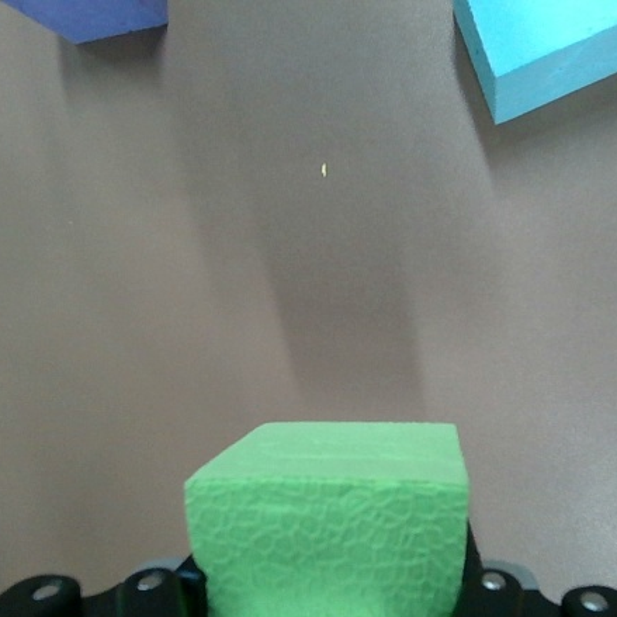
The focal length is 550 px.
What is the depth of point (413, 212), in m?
0.267
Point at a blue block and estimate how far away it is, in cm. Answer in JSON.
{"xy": [536, 49], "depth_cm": 19.4}
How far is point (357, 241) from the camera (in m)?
0.274
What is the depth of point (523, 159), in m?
0.254
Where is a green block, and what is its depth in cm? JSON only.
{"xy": [326, 526], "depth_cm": 11.1}
